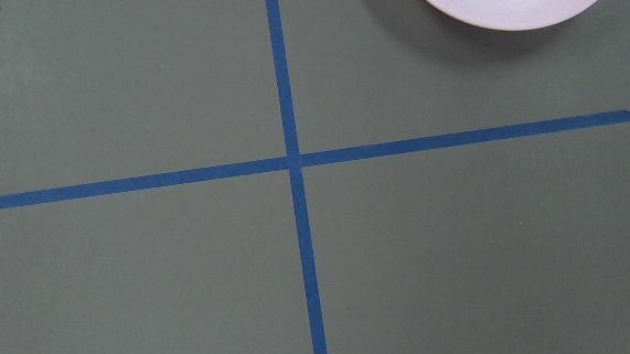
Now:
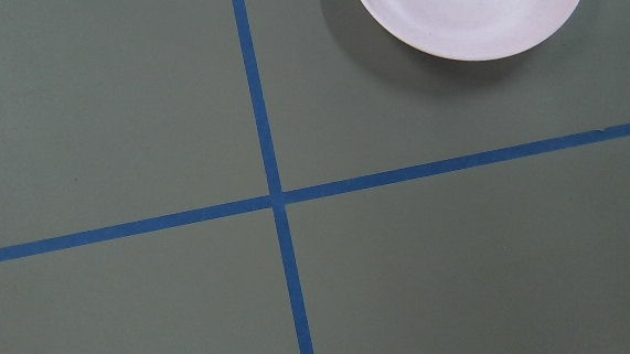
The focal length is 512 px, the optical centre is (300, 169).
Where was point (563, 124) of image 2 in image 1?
[590, 102]
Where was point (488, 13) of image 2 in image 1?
out of view
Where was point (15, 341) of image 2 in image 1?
[25, 286]
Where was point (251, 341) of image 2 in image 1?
[259, 300]
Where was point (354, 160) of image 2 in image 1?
[374, 126]
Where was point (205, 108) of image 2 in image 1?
[226, 64]
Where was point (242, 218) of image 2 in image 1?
[257, 178]
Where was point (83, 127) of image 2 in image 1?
[100, 76]
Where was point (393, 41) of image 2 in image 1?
[422, 6]
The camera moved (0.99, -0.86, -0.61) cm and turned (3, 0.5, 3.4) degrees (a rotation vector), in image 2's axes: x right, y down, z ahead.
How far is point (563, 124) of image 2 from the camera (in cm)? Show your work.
Match in image 1: (590, 102)
Lens distortion: small
With the camera's turn undone = (590, 102) rotated by (-3, -0.5, -3.4) degrees = (579, 113)
Parallax in x = 579 - 563 = 16 px
Pixels from centre = 579 - 300 = 279 px
Depth = (focal length * move right - pixels from centre * move ahead) / parallax = (512 * 0.99 - 279 * (-0.61)) / 16 = (506.88 - (-170.19)) / 16 = 677.07 / 16 = 42.3 cm
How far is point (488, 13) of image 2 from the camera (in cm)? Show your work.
Match in image 1: out of view, so can't triangulate
Depth ~ 42.4 cm
